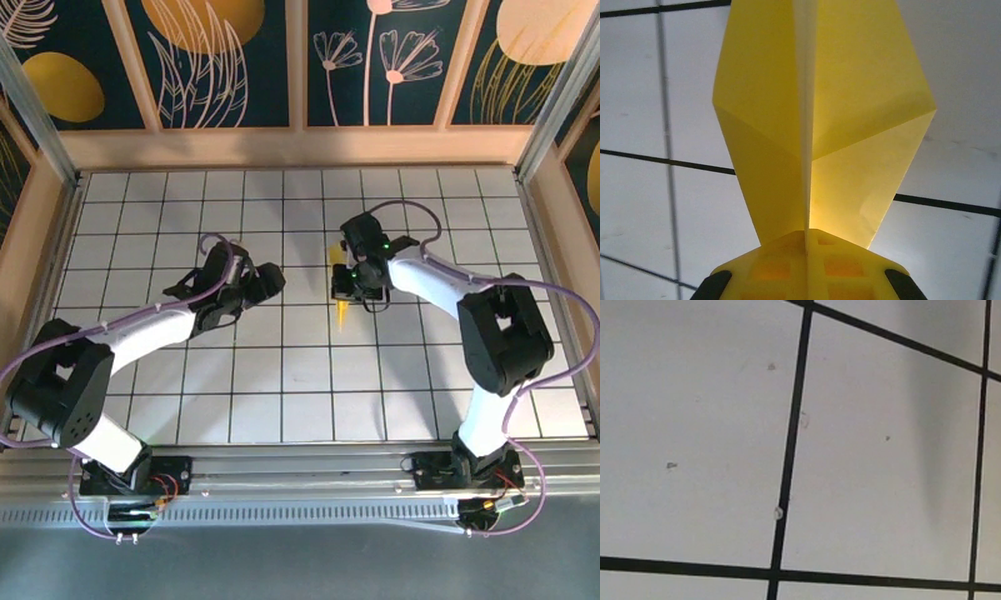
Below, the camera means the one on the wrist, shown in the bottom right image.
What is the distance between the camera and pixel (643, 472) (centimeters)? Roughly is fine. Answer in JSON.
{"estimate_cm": 17}
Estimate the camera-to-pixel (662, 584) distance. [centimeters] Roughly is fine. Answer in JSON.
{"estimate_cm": 17}
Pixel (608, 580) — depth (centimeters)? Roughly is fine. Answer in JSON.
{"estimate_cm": 16}
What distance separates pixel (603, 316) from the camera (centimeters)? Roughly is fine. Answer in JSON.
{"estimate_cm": 16}
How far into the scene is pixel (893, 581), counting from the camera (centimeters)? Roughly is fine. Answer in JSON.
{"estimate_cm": 21}
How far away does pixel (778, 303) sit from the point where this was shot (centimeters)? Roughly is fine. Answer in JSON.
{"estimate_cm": 19}
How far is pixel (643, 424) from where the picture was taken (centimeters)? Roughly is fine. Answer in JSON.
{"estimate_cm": 17}
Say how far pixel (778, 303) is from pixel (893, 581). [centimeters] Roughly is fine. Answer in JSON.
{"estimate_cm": 12}
